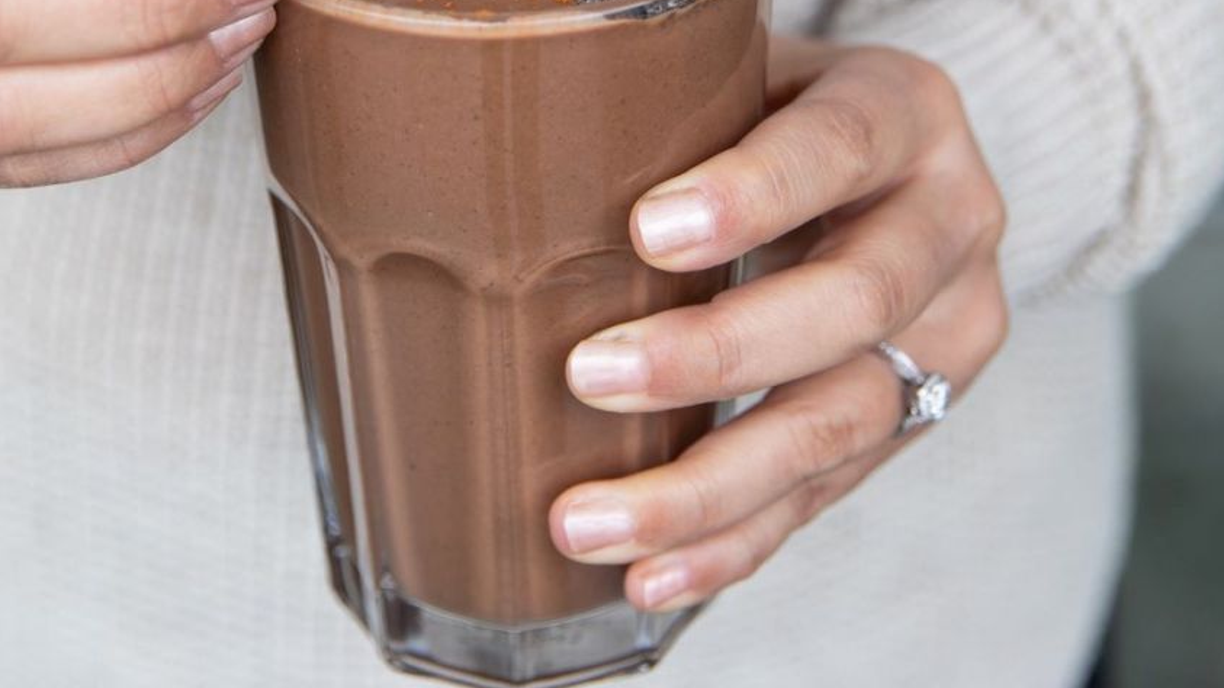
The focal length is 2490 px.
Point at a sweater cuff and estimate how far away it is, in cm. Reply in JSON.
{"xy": [1020, 125], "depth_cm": 52.1}
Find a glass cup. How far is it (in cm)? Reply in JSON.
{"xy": [495, 267], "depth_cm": 42.8}
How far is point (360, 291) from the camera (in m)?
0.448
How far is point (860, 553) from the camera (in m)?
0.586
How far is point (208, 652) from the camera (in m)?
0.579
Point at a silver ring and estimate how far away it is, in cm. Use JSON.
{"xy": [916, 389], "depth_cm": 47.4}
